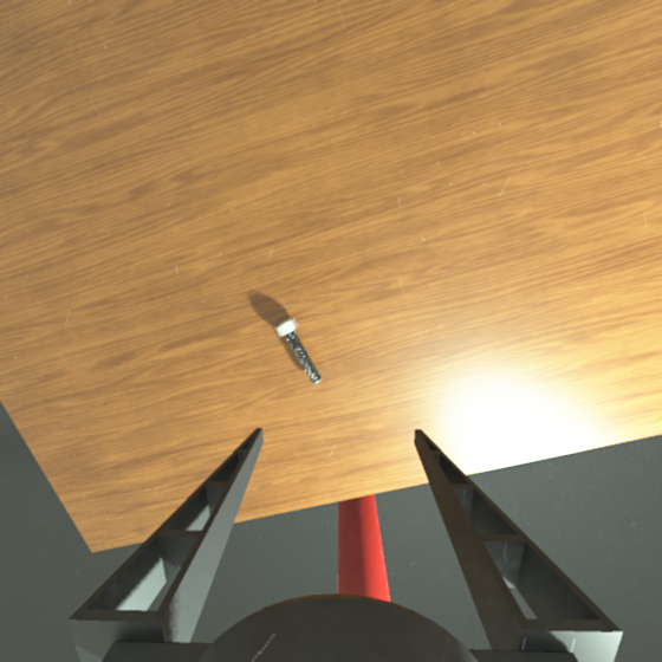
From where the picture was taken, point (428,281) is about 29 centimetres away.
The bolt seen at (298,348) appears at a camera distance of 29 centimetres.
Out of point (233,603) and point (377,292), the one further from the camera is point (233,603).
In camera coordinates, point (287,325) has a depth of 28 centimetres.
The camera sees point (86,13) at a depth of 24 centimetres.
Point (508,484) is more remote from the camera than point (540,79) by 91 centimetres.
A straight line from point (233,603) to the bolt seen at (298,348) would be 173 centimetres long.
